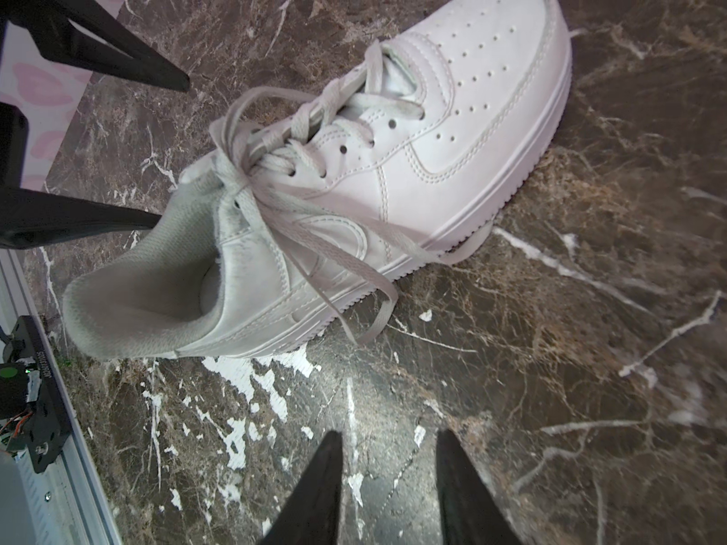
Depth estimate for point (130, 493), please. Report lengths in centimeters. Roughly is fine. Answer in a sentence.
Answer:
Along the camera's viewing axis, point (130, 493) is 32 centimeters out.
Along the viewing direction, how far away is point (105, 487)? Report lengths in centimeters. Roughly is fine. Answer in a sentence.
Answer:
Looking through the camera, point (105, 487) is about 34 centimeters away.
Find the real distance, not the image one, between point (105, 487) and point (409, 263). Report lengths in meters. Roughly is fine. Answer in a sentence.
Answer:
The vector from point (105, 487) to point (409, 263) has a length of 0.40 meters.
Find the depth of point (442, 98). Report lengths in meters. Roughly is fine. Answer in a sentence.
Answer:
From where the picture was taken, point (442, 98) is about 0.14 meters away.
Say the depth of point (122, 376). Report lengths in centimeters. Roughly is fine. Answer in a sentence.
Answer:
In this image, the depth of point (122, 376) is roughly 35 centimeters.
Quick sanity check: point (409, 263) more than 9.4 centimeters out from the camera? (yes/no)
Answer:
yes
